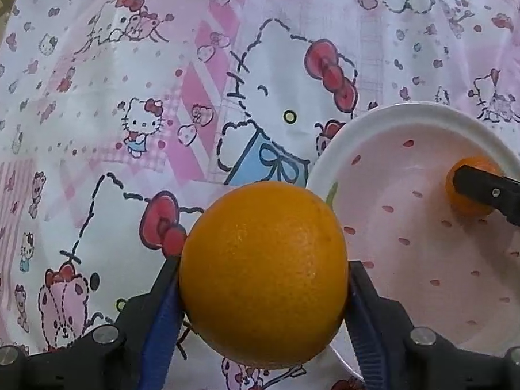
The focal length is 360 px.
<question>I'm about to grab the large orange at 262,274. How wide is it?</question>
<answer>4.8 cm</answer>
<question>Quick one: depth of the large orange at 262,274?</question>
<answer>8.9 cm</answer>
